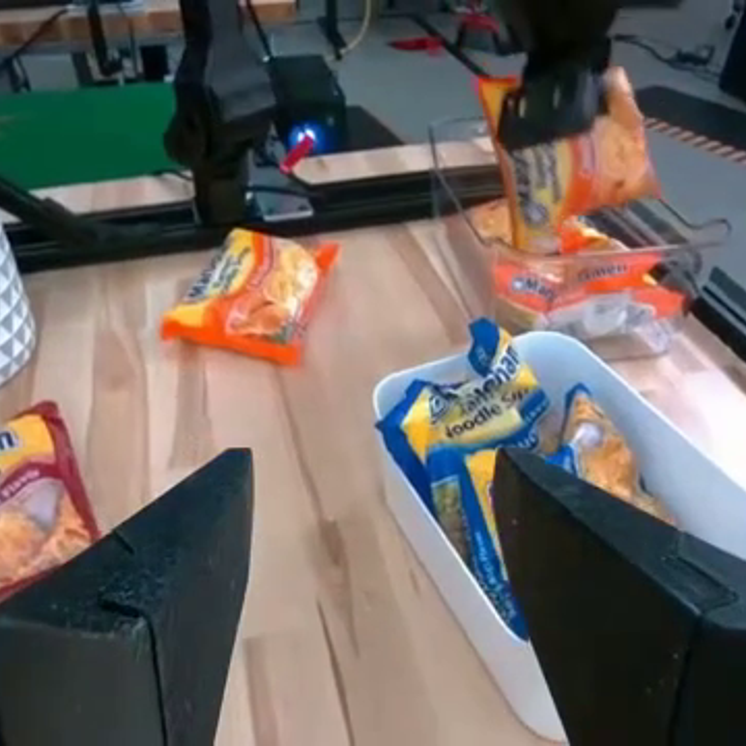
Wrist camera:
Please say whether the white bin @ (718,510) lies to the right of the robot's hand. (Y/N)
Y.
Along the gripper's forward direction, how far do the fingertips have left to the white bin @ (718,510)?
19 cm in the pointing direction.
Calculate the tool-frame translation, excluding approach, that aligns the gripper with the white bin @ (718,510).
Move 18 cm right and 13 cm down.
